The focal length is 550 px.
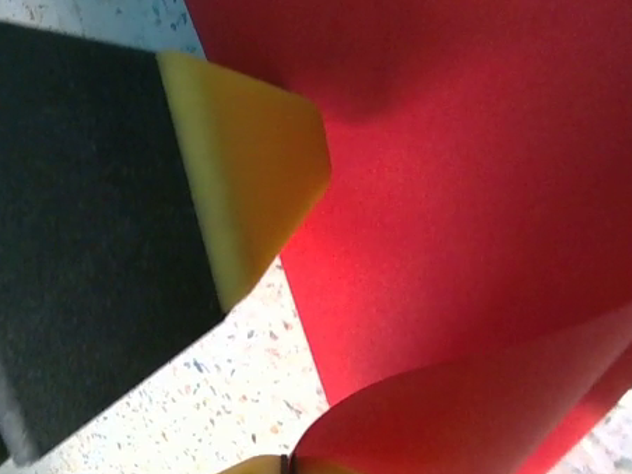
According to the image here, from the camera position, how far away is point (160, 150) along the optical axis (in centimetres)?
6.9

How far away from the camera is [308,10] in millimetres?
111

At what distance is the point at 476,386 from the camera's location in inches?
4.29

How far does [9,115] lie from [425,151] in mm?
70

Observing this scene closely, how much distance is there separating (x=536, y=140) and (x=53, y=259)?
7.5 centimetres

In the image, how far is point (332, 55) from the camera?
11.1 cm

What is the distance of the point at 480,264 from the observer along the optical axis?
0.343 feet

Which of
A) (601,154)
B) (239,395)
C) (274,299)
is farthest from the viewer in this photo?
(239,395)

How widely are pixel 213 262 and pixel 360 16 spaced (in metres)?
0.058

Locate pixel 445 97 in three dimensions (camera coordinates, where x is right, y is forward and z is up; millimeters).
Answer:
(22, 99, 24)

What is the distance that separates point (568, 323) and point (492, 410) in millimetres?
23

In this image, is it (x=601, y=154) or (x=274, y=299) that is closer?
(x=601, y=154)

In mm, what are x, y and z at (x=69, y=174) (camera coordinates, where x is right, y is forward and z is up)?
(-29, 64, 8)

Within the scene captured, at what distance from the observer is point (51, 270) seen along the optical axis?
64 millimetres

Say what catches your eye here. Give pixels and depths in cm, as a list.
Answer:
- sheet (506,153): 9.5 cm

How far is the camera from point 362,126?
0.111m

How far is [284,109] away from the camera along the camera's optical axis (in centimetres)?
8.8

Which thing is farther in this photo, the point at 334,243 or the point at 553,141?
the point at 334,243
